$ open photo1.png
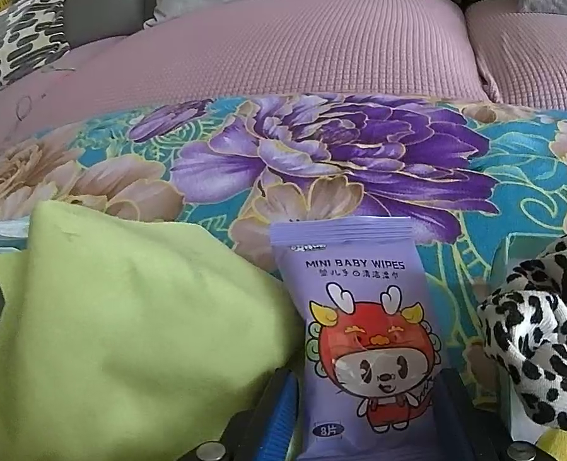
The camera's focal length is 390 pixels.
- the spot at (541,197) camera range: 17.2 centimetres.
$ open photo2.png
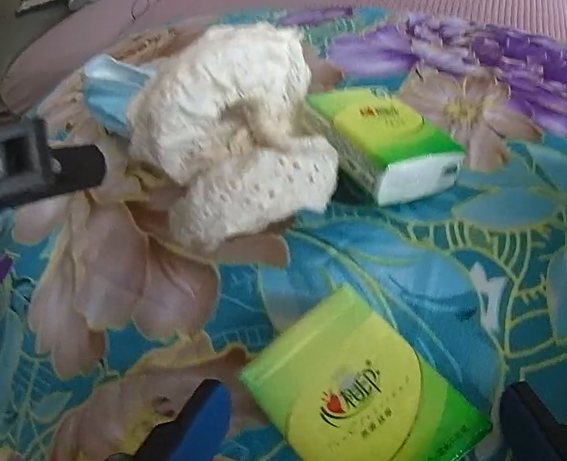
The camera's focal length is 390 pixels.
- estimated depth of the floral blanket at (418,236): 14.9 centimetres.
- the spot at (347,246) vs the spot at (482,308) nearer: The spot at (482,308).
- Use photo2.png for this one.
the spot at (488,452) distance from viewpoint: 9.4 centimetres.
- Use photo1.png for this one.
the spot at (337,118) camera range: 26.2 centimetres.
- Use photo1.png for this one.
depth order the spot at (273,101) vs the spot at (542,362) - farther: The spot at (273,101).
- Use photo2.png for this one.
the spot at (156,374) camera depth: 14.7 centimetres.
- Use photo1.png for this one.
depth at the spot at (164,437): 11.0 centimetres.
